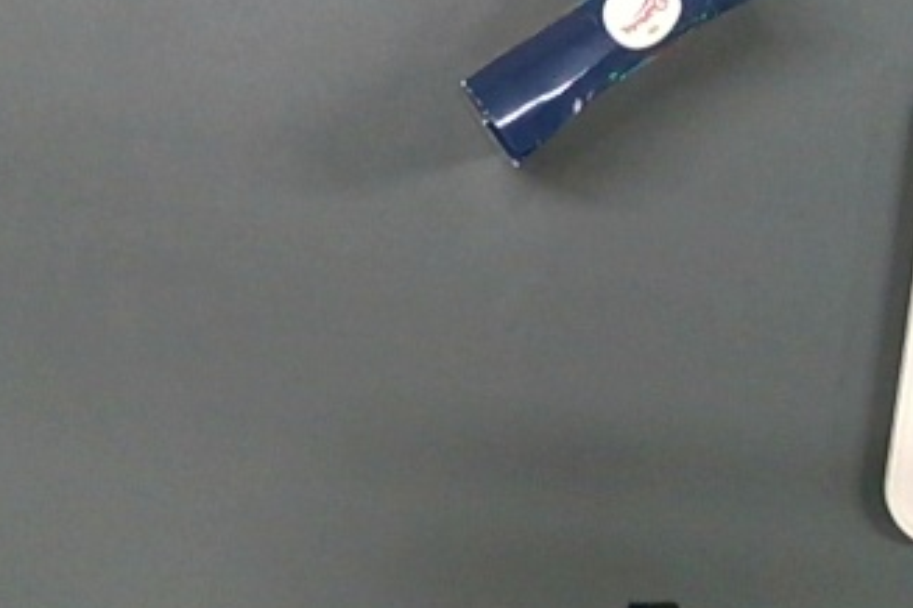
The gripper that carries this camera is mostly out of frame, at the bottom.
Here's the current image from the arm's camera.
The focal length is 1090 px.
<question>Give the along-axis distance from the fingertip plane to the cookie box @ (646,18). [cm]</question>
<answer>33.7cm</answer>
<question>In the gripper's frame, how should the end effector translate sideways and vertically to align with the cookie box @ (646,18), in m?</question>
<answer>0.132m to the right; 0.105m up</answer>
